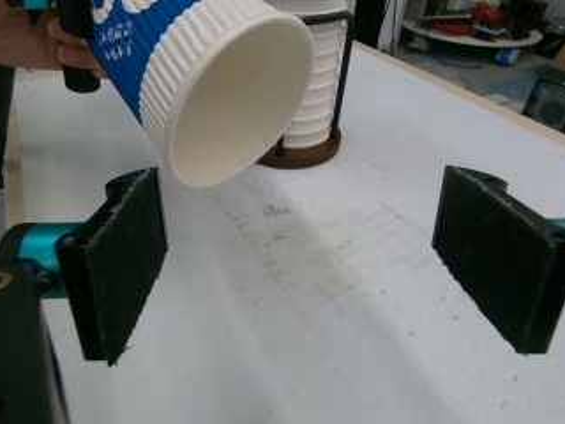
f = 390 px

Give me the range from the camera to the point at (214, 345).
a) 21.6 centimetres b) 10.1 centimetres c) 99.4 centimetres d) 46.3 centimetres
a)
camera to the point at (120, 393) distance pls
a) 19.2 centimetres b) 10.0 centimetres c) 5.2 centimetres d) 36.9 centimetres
a)
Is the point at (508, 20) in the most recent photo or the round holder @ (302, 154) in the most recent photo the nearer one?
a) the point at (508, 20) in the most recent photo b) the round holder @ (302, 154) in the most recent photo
b)
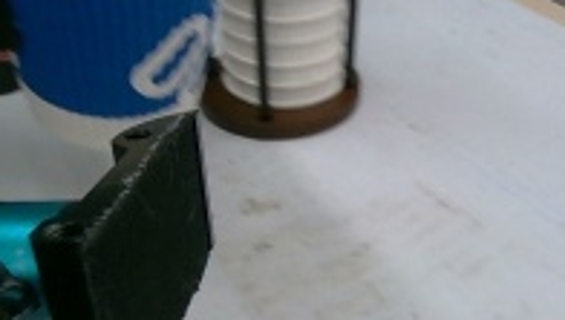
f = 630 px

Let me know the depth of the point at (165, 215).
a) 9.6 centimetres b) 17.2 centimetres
a)
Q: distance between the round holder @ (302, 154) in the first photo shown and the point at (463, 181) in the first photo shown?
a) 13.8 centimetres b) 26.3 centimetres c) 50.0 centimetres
b)
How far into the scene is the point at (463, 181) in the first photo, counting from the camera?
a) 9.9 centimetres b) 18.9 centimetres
a)
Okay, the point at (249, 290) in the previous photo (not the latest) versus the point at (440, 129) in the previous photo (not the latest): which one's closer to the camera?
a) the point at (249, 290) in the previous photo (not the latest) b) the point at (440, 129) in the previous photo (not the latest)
a)
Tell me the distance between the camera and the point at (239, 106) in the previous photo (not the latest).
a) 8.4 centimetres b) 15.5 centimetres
b)
